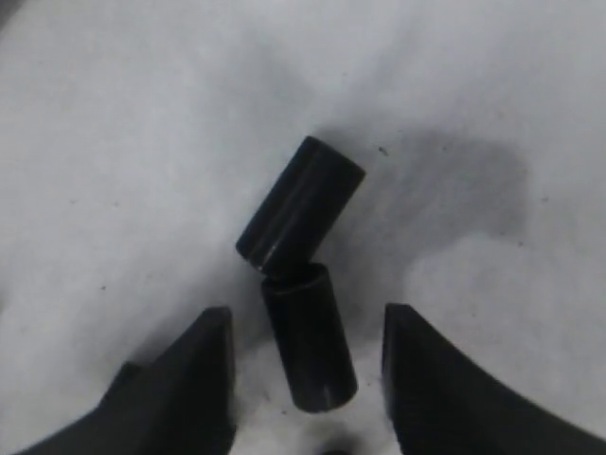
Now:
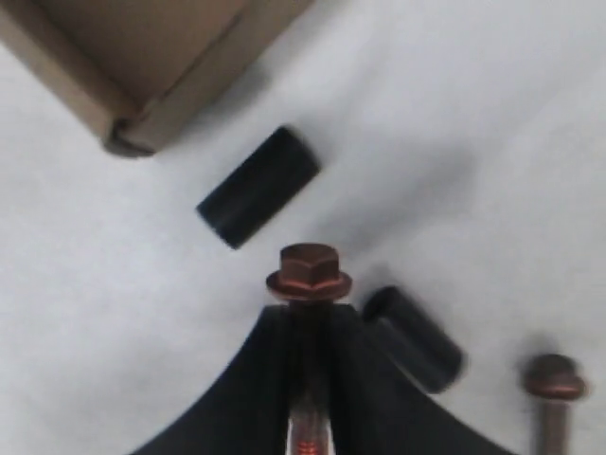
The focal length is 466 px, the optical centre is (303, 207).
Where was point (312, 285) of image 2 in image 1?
moved
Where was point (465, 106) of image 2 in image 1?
[164, 139]
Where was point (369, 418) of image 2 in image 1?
on the gripper
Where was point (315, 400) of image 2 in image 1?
moved
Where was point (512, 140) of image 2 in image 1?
[250, 172]
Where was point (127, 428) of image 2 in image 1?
out of view
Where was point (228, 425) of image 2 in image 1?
on the gripper
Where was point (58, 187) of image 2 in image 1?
out of view
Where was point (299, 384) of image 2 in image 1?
moved
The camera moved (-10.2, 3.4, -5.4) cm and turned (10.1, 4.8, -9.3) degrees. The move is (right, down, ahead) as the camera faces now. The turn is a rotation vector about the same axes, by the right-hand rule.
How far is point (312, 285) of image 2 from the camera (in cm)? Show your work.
Match in image 1: it moved, so can't triangulate
Depth by eye: about 9.8 cm
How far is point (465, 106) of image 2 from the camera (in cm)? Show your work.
Match in image 1: (164, 139)
Lens distortion: small
With the camera's turn undone = (164, 139) rotated by (-10.1, -4.8, 9.3) degrees = (129, 196)
Shift in x = 129 - 465 = -336 px
Pixels from centre = 129 - 303 = -174 px
Depth = (focal length * move right - pixels from centre * move ahead) / shift = (466 * (-10.2) - (-174) * (-5.4)) / (-336) = (-4753.2 - 939.6) / (-336) = -5692.8 / (-336) = 16.9 cm
